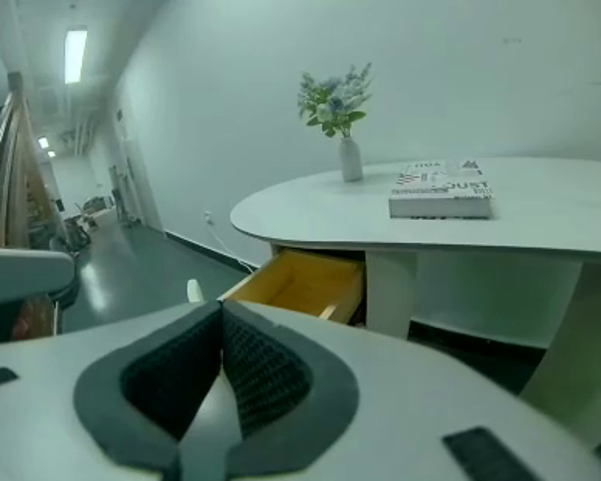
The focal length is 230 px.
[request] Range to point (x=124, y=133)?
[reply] The camera is 227.9 cm from point (x=124, y=133).
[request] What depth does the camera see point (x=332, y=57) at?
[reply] Estimated at 73.4 cm.
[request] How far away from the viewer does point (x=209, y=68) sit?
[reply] 104.8 cm, roughly.
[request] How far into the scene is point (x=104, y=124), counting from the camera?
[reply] Roughly 274.9 cm.
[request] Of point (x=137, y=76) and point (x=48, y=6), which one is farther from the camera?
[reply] Point (x=137, y=76), I'd say.
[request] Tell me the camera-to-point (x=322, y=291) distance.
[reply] 62.4 cm from the camera.
